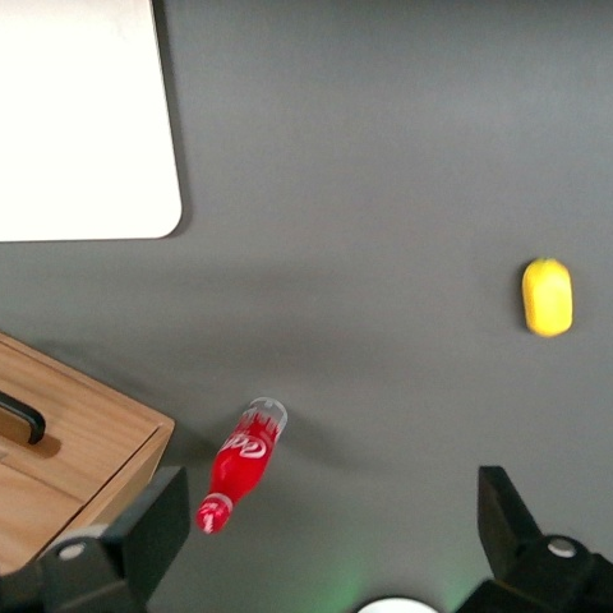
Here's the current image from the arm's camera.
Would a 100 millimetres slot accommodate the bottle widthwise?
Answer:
yep
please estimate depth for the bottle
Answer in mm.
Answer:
498
